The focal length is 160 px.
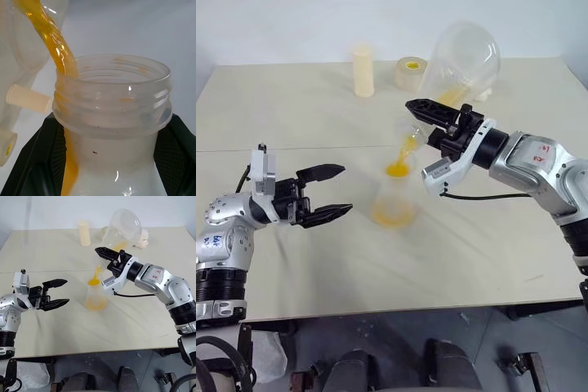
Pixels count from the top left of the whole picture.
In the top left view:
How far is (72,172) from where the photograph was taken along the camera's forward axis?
0.086m

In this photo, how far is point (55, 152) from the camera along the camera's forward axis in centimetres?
6.3

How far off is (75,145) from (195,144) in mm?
51

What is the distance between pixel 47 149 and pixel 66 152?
20 mm

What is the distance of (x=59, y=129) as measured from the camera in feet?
0.230

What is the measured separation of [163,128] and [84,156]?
1.56 inches

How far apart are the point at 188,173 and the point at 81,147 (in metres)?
0.045

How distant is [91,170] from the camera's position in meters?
0.084

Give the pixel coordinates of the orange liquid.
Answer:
(49, 39)

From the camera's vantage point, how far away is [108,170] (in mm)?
83

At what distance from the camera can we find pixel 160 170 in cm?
7.8

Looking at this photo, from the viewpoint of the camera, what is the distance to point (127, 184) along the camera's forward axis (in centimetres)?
8.9

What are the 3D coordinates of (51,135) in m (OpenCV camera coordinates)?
(-0.019, 0.016, 0.066)

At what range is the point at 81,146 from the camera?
0.075m

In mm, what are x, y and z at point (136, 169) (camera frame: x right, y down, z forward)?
(20, 37, 85)
